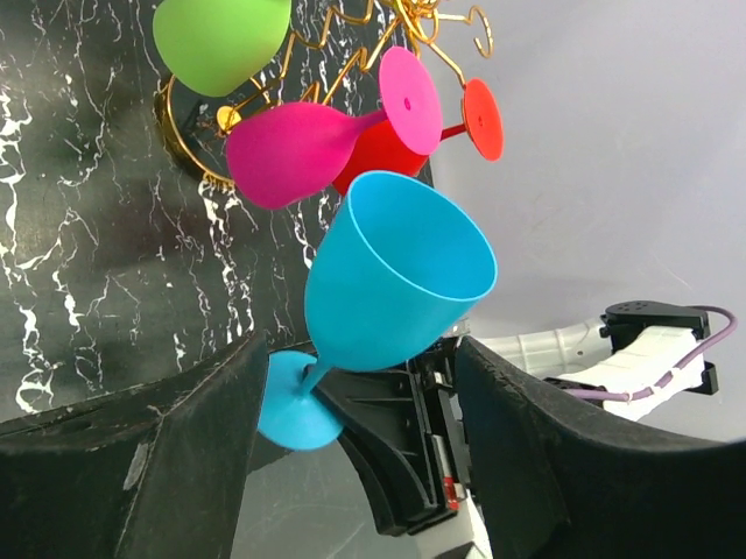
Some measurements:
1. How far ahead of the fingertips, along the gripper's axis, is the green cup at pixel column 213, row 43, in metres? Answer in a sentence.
Only counting the approach direction, the green cup at pixel column 213, row 43 is forward of the fingertip plane by 0.263 metres.
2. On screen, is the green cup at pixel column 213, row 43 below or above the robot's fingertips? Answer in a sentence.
In the shot, the green cup at pixel column 213, row 43 is above the robot's fingertips.
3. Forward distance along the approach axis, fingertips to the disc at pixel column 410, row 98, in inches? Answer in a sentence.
The along-axis distance from the fingertips to the disc at pixel column 410, row 98 works out to 9.0 inches.
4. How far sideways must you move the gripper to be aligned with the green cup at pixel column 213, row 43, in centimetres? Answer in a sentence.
Seen from the wrist camera, the green cup at pixel column 213, row 43 is offset from the fingertips by 11.0 centimetres to the left.
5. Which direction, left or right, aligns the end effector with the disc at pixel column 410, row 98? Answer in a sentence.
With the gripper as reference, the disc at pixel column 410, row 98 sits to the right.
